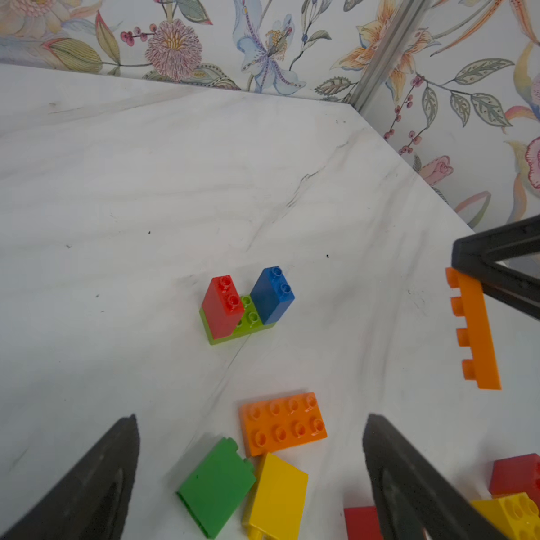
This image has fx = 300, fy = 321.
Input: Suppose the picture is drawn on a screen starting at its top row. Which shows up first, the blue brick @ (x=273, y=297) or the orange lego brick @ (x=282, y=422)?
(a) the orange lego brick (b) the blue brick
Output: (b) the blue brick
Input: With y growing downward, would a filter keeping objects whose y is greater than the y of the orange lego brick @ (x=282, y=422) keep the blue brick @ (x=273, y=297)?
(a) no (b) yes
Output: (a) no
